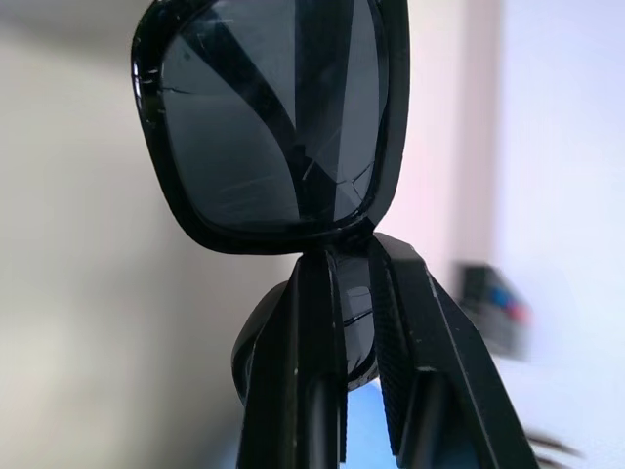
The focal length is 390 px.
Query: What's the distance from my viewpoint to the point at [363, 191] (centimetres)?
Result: 9.7
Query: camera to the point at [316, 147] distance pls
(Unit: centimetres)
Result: 8.9
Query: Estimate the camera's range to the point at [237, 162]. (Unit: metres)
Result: 0.085
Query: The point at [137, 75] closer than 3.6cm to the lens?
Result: No.
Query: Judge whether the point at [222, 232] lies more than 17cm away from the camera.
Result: No.
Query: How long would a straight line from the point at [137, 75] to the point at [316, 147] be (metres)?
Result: 0.039
